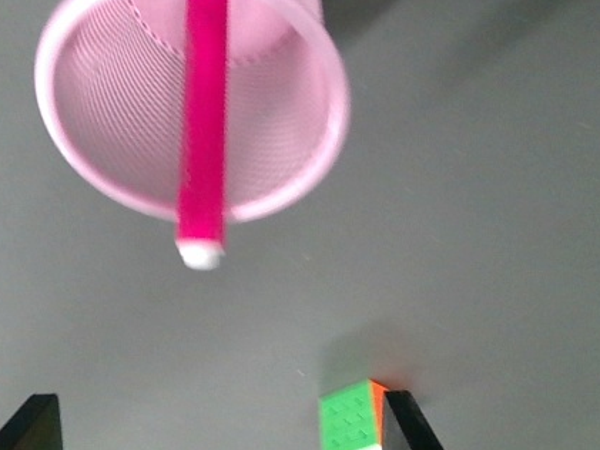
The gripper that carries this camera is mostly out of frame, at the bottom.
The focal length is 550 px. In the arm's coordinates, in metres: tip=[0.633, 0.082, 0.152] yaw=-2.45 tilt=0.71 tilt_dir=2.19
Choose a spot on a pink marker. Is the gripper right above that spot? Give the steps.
Pink marker: at (203, 124)
Spot straight below the gripper: (252, 117)
Offset right in the image ≈ -0.009 m
Offset up in the image ≈ 0.063 m
Image right, in the arm's axes = (cos(yaw), sin(yaw)) = (cos(-2.45), sin(-2.45)) = (-0.770, -0.638)
Image up, in the arm's axes = (-sin(yaw), cos(yaw)) = (0.638, -0.770)
Move = offset right × image right + offset up × image up = -0.009 × (-0.770, -0.638) + 0.063 × (0.638, -0.770) = (0.047, -0.043) m
Target = tip + move = (0.633, 0.082) + (0.047, -0.043) = (0.680, 0.039) m
Length of the move = √(0.047² + (-0.043)²) = 0.064 m
Lined up (within 0.02 m)? 0.064 ≥ 0.02, so no
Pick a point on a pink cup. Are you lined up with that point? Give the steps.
Pink cup: at (119, 86)
Spot straight below the gripper: (252, 117)
Offset right in the image ≈ -0.044 m
Offset up in the image ≈ 0.053 m
Image right, in the arm's axes = (cos(yaw), sin(yaw)) = (cos(-2.45), sin(-2.45)) = (-0.770, -0.638)
Image up, in the arm's axes = (-sin(yaw), cos(yaw)) = (0.638, -0.770)
Move = offset right × image right + offset up × image up = -0.044 × (-0.770, -0.638) + 0.053 × (0.638, -0.770) = (0.068, -0.013) m
Target = tip + move = (0.633, 0.082) + (0.068, -0.013) = (0.701, 0.069) m
Length of the move = √(0.068² + (-0.013)²) = 0.069 m
Lined up (within 0.02 m)? 0.069 ≥ 0.02, so no
